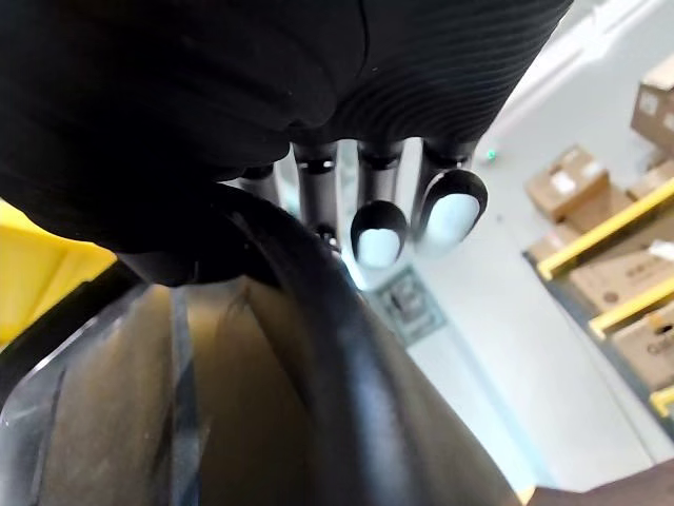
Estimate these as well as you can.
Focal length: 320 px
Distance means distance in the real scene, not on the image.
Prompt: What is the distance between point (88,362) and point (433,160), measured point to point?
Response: 14.3cm

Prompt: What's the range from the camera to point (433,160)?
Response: 10.9cm

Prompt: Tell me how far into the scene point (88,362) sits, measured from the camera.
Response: 11.8cm

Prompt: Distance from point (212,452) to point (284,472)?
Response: 1.8cm

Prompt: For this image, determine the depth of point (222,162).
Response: 6.7cm

